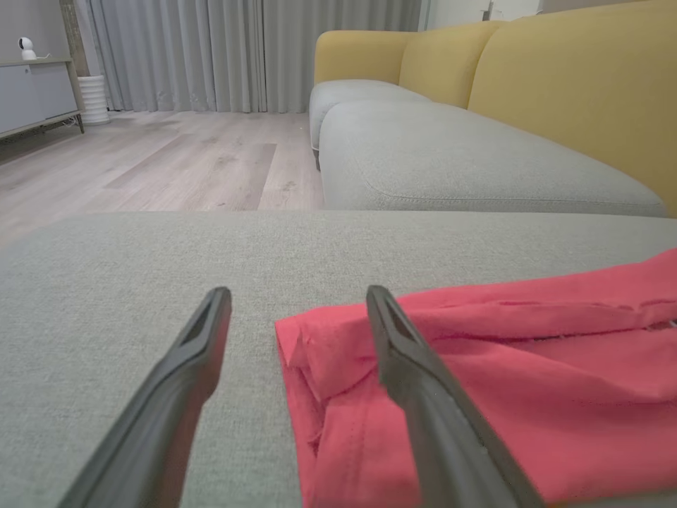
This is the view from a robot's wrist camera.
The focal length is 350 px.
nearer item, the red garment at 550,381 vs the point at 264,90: The red garment at 550,381
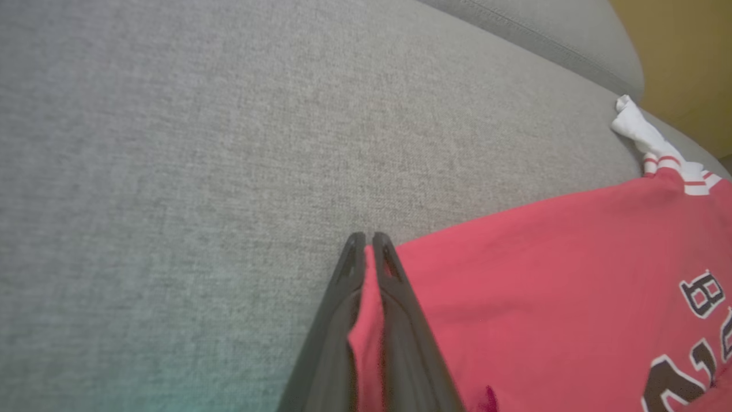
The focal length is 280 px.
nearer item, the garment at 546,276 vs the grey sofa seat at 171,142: The grey sofa seat
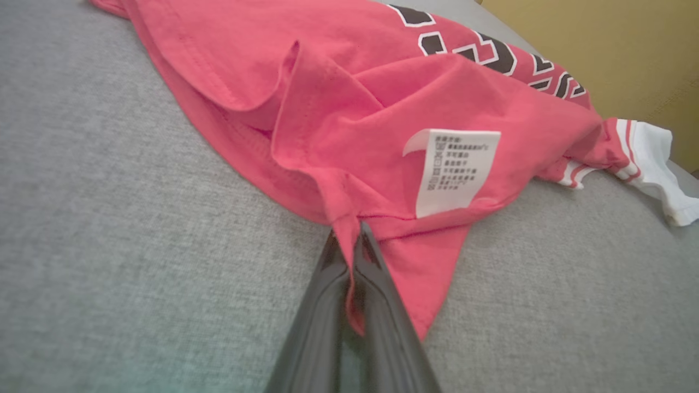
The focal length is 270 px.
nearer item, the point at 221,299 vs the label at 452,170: The point at 221,299
